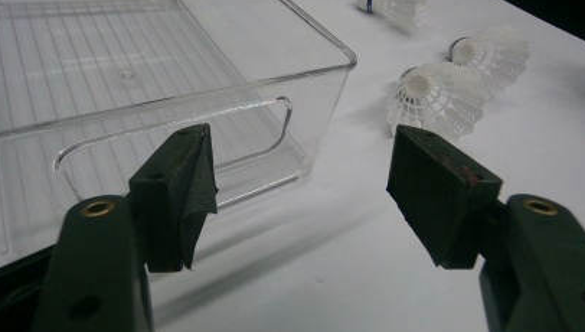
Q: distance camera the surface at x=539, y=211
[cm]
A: 7.2 centimeters
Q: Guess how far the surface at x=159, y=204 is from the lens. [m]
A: 0.075 meters
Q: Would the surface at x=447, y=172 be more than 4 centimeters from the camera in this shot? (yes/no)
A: Yes
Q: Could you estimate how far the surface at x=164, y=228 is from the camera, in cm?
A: 7.7 centimeters
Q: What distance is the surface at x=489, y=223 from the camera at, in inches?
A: 3.0 inches
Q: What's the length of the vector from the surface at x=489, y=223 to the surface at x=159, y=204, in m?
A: 0.081 meters
